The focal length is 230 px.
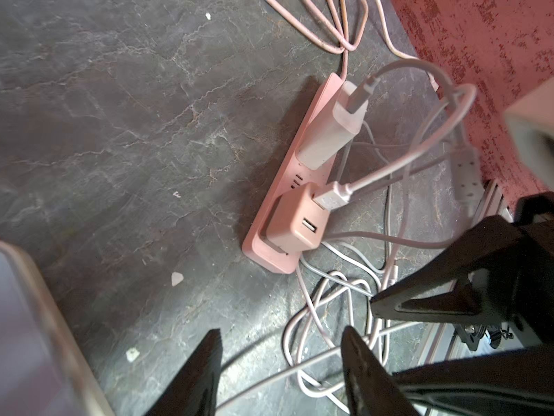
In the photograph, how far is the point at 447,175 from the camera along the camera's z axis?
0.432 metres

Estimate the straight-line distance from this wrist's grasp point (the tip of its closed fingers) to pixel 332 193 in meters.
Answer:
0.080

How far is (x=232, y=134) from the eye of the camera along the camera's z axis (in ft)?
0.731

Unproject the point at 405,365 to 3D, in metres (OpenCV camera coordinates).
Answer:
(0.149, 0.171, 0.269)

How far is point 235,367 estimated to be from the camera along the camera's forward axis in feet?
0.586

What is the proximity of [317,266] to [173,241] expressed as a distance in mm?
137

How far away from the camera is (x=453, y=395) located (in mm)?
95

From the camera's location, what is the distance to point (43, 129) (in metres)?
0.153

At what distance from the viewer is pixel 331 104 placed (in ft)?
0.589

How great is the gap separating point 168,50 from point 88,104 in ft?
0.273

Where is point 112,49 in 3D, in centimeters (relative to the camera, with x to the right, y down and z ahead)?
(-13.0, -11.7, 18.5)

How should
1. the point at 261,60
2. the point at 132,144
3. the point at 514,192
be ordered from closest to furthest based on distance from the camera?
1. the point at 132,144
2. the point at 261,60
3. the point at 514,192

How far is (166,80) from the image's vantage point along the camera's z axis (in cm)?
20.2

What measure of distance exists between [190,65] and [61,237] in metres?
0.167

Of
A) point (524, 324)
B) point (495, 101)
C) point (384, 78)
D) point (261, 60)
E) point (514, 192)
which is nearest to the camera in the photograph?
point (524, 324)

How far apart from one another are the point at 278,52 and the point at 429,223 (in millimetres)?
322

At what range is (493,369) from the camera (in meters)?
0.087

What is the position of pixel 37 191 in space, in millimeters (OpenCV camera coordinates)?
(-146, -10, 145)

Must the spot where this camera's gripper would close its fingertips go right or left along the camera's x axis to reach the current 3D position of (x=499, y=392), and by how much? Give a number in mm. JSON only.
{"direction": "right", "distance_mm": 79}

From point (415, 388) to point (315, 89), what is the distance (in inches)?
11.50

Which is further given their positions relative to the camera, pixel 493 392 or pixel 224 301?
pixel 224 301

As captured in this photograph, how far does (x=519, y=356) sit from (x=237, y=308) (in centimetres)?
16.2

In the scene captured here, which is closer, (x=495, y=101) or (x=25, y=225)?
(x=25, y=225)

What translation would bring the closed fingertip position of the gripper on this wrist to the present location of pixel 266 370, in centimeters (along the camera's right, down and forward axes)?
(-1.0, 7.3, 9.4)

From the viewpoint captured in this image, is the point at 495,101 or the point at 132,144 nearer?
the point at 132,144

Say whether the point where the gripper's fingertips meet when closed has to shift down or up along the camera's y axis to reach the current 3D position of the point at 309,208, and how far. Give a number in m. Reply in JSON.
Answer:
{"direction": "up", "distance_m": 0.049}

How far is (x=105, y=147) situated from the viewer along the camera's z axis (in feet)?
0.553
